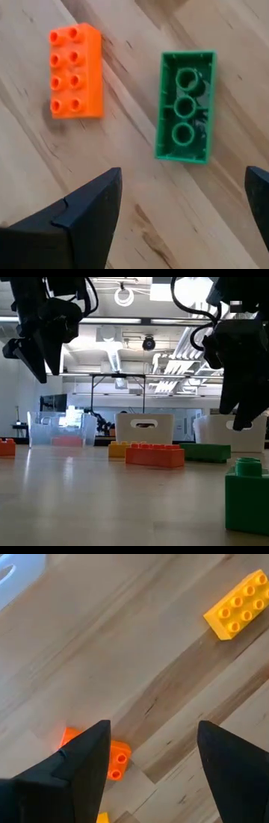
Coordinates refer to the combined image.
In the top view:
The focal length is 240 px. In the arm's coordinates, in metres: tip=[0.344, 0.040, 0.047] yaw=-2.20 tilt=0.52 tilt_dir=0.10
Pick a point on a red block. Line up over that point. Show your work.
Red block: pixel (74, 71)
Where the gripper would land: (209, 164)
Error right in the image ~ -0.087 m
Error up in the image ~ 0.063 m
Image right, in the arm's axes = (cos(yaw), sin(yaw)) = (cos(-2.20), sin(-2.20)) = (-0.589, -0.808)
Image up, in the arm's axes = (-sin(yaw), cos(yaw)) = (0.808, -0.589)
Move = error right * image right + error up * image up = -0.087 * (-0.589, -0.808) + 0.063 * (0.808, -0.589) = (0.102, 0.033) m
Goal = tip + move = (0.344, 0.040) + (0.102, 0.033) = (0.446, 0.073) m
Distance to move = sqrt(0.102**2 + 0.033**2) = 0.107 m
Lined up to begin with (within 0.02 m)? 0.107 >= 0.02, so no
